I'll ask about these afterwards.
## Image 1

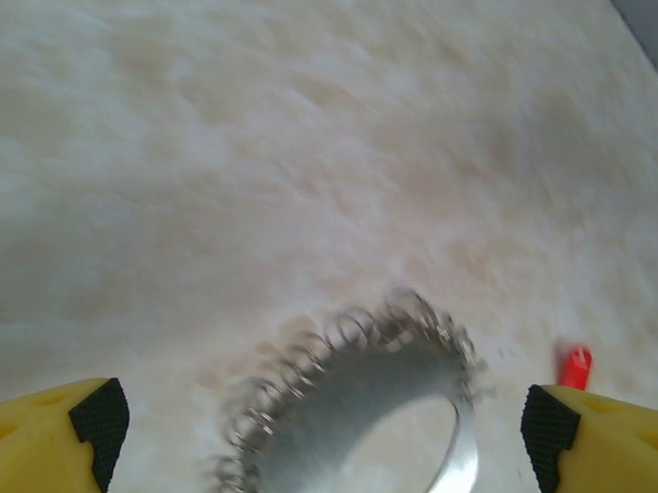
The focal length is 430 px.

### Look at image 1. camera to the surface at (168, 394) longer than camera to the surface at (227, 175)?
no

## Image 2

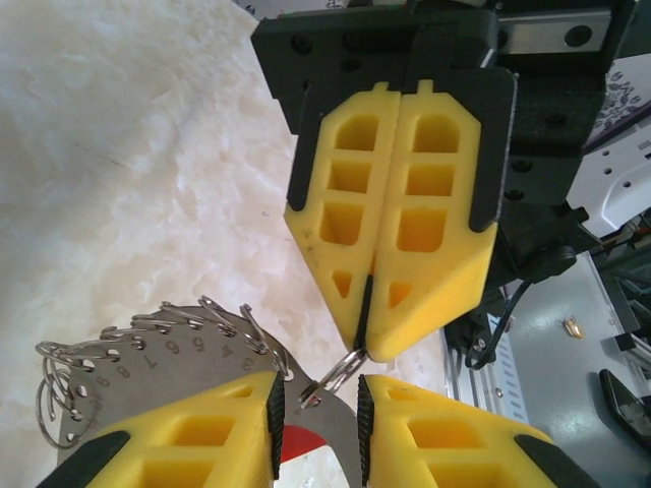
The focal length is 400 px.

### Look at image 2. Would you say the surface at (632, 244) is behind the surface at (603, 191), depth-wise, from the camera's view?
yes

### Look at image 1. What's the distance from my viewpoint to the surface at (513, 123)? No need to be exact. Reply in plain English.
The camera is separated from the surface at (513, 123) by 41 centimeters.

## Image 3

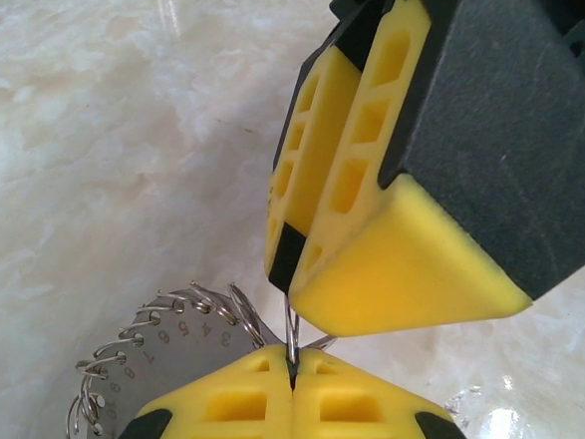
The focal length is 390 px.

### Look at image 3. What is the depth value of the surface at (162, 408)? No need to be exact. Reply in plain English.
The surface at (162, 408) is at a depth of 6 centimeters.

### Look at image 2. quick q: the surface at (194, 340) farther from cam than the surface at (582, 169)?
no

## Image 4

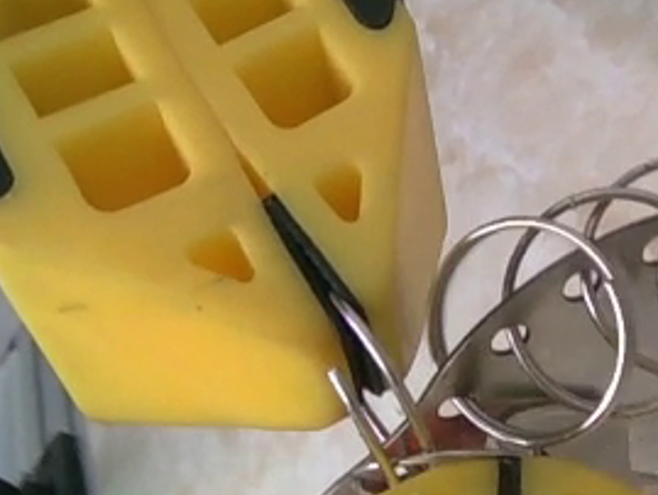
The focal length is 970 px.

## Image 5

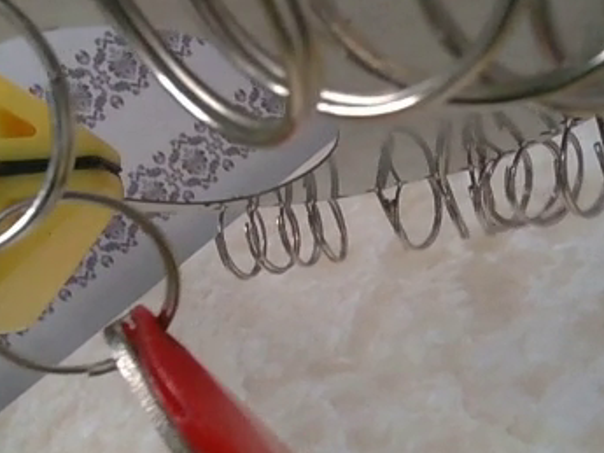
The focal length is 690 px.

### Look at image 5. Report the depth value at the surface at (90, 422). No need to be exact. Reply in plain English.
The camera sees the surface at (90, 422) at a depth of 59 centimeters.

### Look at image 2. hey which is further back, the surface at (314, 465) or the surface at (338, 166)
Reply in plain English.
Out of the surface at (314, 465) and the surface at (338, 166), the one further from the camera is the surface at (314, 465).

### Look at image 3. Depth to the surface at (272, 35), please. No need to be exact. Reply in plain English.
From where the picture was taken, the surface at (272, 35) is about 34 centimeters away.

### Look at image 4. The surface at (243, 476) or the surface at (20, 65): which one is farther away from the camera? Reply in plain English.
Of the two, the surface at (243, 476) and the surface at (20, 65), the farther is the surface at (243, 476).

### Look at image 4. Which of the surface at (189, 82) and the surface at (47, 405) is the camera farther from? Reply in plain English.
Between the surface at (189, 82) and the surface at (47, 405), the greater distance from the camera belongs to the surface at (47, 405).

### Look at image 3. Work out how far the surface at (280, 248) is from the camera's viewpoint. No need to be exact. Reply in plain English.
In camera coordinates, the surface at (280, 248) has a depth of 10 centimeters.

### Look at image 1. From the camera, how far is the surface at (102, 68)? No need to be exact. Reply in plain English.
The surface at (102, 68) lies at roughly 28 centimeters from the camera.

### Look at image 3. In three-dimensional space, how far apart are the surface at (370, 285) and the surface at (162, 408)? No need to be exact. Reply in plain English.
Going straight from the surface at (370, 285) to the surface at (162, 408) covers 4 centimeters.

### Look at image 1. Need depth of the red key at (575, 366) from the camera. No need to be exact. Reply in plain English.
The red key at (575, 366) is at a depth of 32 centimeters.

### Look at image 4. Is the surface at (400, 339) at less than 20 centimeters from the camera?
yes

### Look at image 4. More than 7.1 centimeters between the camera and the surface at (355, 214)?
yes

